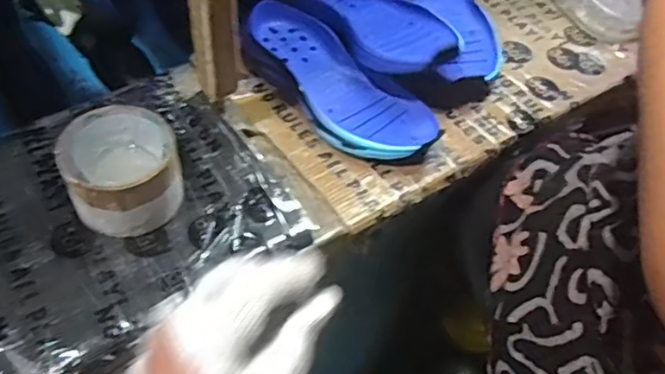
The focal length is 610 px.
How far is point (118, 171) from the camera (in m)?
0.433
